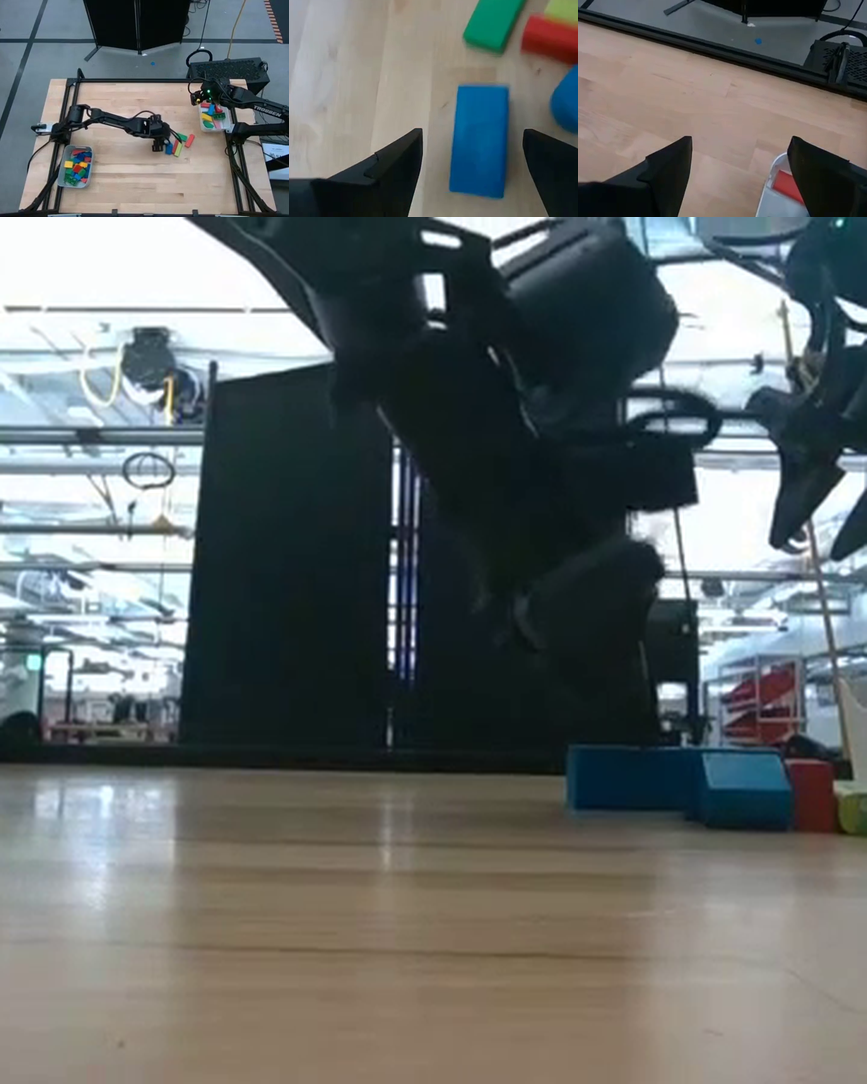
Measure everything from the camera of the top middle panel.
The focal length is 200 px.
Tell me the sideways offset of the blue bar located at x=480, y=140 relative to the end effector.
0.4 cm right

